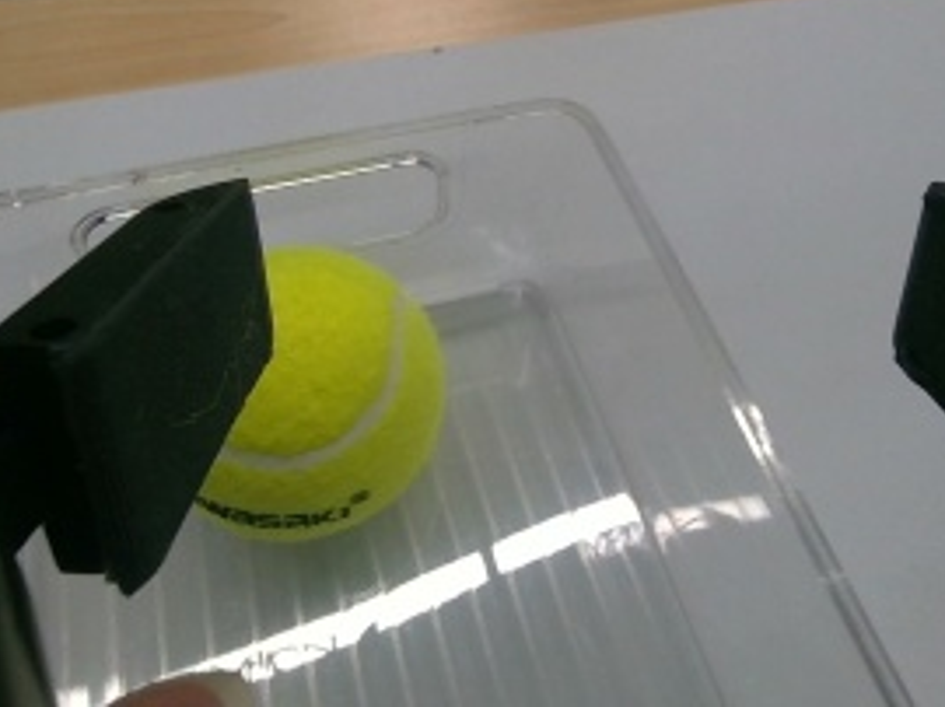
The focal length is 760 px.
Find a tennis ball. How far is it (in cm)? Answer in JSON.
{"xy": [330, 439], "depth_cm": 14.9}
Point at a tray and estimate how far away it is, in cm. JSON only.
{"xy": [593, 568], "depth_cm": 19.7}
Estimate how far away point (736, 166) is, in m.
0.288
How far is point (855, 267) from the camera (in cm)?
26.4
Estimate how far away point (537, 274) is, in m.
0.249
